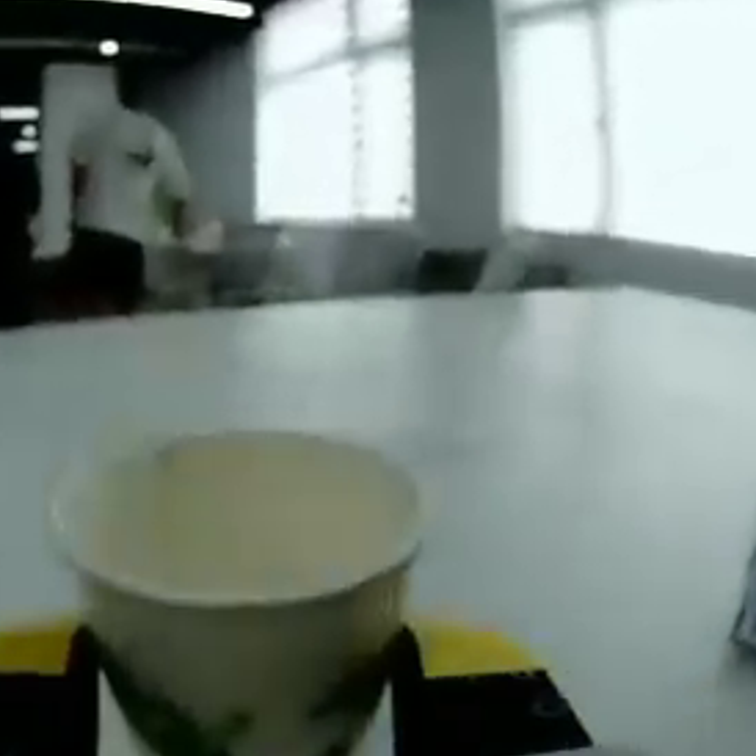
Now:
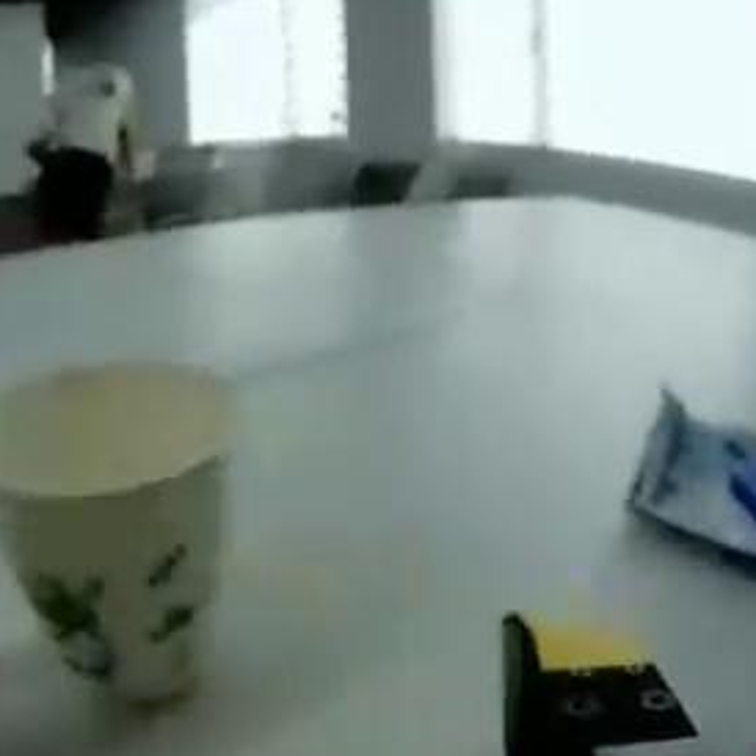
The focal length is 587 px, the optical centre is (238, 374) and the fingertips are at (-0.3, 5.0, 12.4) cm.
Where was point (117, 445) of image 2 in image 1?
[253, 542]
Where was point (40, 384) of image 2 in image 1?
[140, 459]
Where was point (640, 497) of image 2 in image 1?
[743, 629]
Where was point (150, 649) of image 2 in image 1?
out of view
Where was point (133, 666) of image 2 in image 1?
out of view
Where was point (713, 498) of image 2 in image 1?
out of view
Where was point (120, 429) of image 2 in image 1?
[253, 520]
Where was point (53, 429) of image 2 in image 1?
[167, 513]
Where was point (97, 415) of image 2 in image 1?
[220, 499]
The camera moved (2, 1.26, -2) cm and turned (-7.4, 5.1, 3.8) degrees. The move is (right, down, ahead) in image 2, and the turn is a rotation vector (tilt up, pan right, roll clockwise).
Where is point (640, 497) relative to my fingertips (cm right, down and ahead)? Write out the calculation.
Same point in image 1: (743, 629)
Lens distortion: too large to triangulate
Depth ≈ 18.7 cm
Right of the camera ≈ 15.8 cm
Down from the camera ≈ 4.8 cm
Offset = (right, down, depth) − fingertips = (15.8, 4.8, 18.7) − (-0.3, 5.0, 12.4) = (16.1, -0.2, 6.3) cm
Would closing now pinch that exact spot? no
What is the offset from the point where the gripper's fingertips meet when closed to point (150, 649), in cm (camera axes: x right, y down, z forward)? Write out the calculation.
Same point in image 1: out of view, so can't triangulate
Depth ≈ 12.9 cm
Right of the camera ≈ -2.1 cm
Down from the camera ≈ 6.6 cm
Offset = (right, down, depth) − fingertips = (-2.1, 6.6, 12.9) − (-0.3, 5.0, 12.4) = (-1.8, 1.6, 0.5) cm
Would closing now pinch that exact spot? maybe
